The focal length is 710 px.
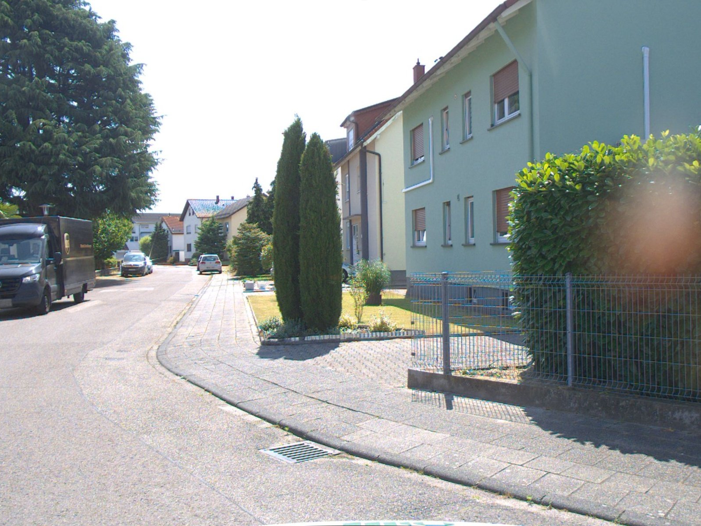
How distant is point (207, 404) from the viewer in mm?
7995

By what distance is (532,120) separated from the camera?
49.3 feet

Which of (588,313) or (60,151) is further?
(60,151)

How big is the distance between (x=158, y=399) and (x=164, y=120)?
41633 mm

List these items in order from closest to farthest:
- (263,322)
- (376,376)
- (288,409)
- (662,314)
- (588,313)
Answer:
(662,314) → (588,313) → (288,409) → (376,376) → (263,322)

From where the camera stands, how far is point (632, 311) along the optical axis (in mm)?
6507

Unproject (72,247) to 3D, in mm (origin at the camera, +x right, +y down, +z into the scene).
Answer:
(-8951, -478, 22922)

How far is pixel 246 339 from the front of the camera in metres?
13.0

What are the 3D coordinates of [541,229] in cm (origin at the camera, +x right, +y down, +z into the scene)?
(200, -34, 735)

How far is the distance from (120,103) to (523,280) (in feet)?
139

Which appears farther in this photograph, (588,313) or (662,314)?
(588,313)

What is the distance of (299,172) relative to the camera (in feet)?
42.3

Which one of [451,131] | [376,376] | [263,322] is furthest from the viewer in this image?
[451,131]

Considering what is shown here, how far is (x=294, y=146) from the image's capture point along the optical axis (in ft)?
42.6

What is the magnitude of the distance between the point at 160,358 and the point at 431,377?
227 inches

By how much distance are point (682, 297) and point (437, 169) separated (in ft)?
54.1

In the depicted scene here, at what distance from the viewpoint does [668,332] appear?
628 cm

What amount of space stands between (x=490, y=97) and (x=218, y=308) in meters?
9.90

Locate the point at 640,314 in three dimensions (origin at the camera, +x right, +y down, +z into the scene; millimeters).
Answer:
(2681, 452, 6509)

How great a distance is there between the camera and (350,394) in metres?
7.91

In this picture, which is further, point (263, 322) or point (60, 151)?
point (60, 151)

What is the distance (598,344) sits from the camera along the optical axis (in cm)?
699

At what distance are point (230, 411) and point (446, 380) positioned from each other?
7.79 ft
